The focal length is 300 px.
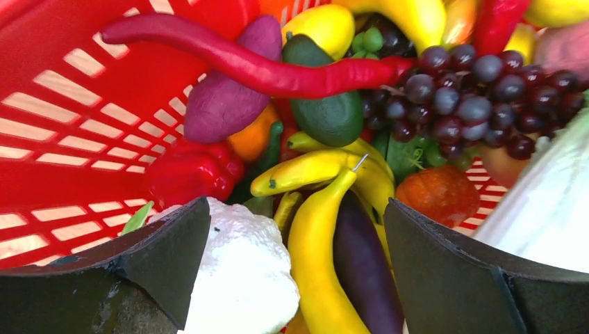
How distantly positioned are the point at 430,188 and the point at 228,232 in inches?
7.52

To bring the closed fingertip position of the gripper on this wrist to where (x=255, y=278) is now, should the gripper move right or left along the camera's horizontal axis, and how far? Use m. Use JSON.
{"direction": "left", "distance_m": 0.026}

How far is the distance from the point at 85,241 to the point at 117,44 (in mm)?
129

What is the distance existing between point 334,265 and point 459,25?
21.2 centimetres

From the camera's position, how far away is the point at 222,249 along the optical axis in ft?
0.59

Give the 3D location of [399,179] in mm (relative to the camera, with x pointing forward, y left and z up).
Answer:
(331, -109, -11)

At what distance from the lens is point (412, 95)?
0.730ft

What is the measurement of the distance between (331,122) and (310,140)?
38 millimetres

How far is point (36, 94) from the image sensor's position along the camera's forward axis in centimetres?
13.7

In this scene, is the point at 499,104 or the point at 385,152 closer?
the point at 499,104

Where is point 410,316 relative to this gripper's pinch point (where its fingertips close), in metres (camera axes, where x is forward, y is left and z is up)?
(-0.035, -0.044, -0.039)

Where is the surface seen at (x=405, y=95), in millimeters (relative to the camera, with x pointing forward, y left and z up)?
(231, -82, 57)

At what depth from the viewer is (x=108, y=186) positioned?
244 mm

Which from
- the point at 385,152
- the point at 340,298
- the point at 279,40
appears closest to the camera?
the point at 340,298

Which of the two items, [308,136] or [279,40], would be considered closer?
[279,40]

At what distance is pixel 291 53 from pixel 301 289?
0.17 metres

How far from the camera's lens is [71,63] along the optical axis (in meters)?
0.14

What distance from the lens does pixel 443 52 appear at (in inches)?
8.51

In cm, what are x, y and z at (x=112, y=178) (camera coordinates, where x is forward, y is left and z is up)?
(25.2, 15.8, -0.7)

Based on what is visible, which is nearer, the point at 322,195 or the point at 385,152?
the point at 322,195

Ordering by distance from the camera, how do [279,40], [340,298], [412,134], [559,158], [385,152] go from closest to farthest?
[559,158]
[340,298]
[279,40]
[412,134]
[385,152]

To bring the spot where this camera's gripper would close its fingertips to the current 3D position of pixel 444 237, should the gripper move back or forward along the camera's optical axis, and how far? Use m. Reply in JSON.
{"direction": "back", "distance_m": 0.053}

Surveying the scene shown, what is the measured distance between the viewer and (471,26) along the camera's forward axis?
0.754 feet

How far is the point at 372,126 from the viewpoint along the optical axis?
291mm

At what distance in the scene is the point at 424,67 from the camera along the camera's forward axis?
0.22 metres

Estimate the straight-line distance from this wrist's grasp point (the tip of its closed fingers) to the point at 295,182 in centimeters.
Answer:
8.2

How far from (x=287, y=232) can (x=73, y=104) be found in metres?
0.17
